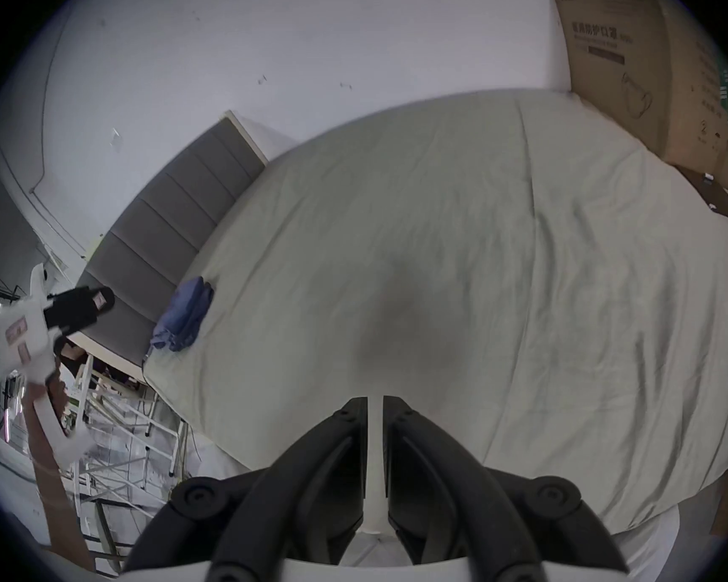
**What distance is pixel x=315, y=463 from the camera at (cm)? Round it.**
6

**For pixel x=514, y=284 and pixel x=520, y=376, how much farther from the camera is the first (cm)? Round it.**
5

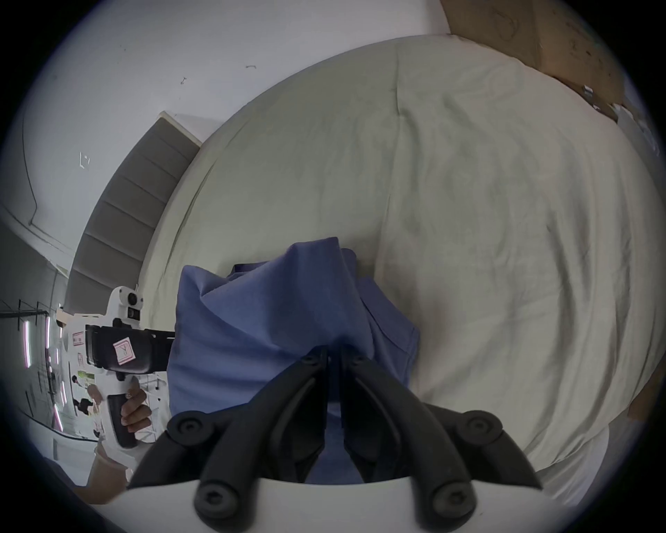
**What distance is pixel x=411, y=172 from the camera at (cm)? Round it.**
15

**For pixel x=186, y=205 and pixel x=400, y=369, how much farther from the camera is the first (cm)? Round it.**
33

